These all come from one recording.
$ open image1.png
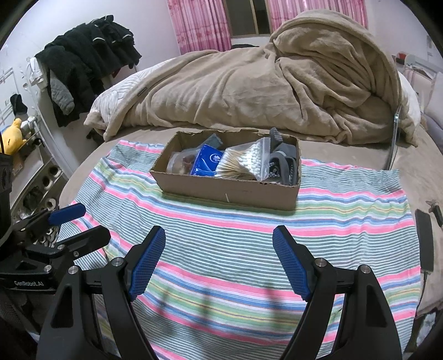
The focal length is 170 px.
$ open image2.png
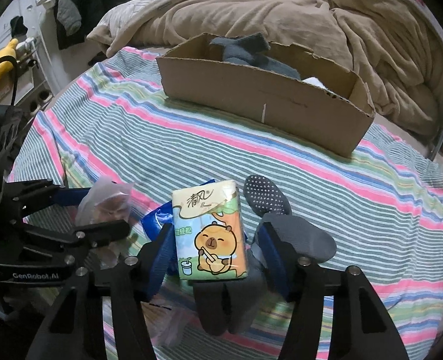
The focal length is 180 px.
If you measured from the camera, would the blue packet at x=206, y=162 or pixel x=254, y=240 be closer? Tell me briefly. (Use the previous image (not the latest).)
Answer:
Going with pixel x=254, y=240.
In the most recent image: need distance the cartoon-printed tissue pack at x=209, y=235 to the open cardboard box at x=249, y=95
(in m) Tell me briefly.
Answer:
Best guess: 0.146 m.
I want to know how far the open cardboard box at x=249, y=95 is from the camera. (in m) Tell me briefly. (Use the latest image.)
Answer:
Estimated at 0.172 m.
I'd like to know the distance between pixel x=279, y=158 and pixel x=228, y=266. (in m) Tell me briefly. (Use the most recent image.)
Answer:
Just about 0.117 m.
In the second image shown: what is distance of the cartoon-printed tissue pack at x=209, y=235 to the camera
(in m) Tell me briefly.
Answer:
Roughly 0.101 m.
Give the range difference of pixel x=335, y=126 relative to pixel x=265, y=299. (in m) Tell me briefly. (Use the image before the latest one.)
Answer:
0.188 m more distance.
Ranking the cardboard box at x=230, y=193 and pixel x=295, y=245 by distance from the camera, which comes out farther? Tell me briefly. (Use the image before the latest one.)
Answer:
I think the cardboard box at x=230, y=193.
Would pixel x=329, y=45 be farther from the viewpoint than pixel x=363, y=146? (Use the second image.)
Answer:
yes
